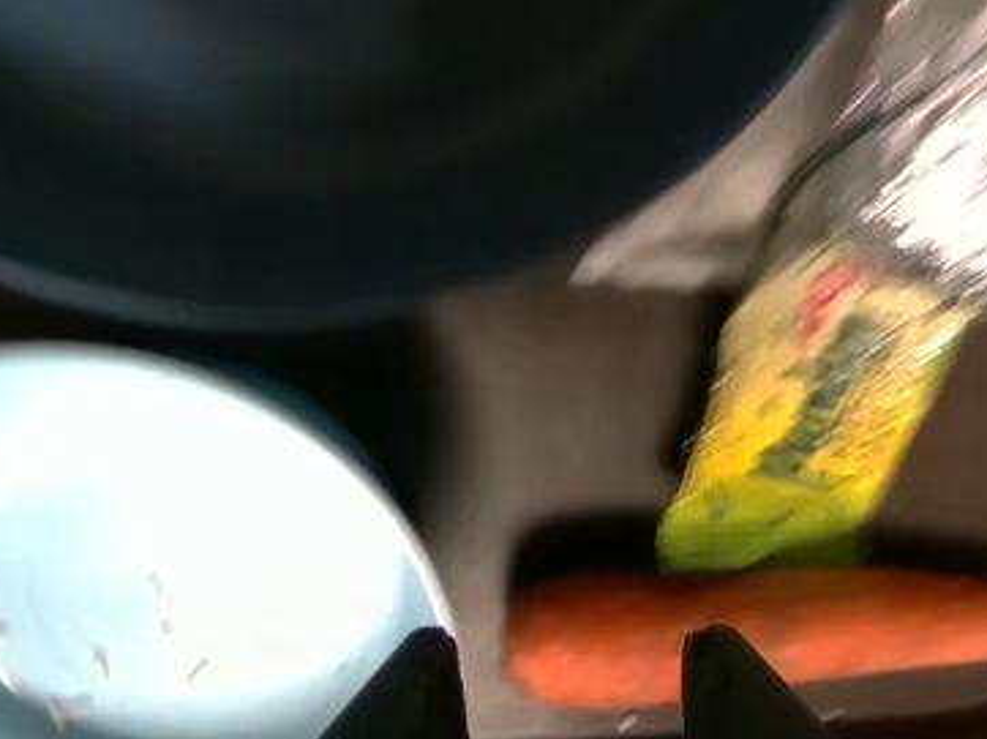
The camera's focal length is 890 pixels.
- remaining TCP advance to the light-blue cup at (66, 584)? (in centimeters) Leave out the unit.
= 7.5
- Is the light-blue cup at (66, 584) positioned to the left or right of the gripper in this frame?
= left
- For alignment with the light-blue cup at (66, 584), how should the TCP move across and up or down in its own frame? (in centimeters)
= left: 10.6, down: 5.2
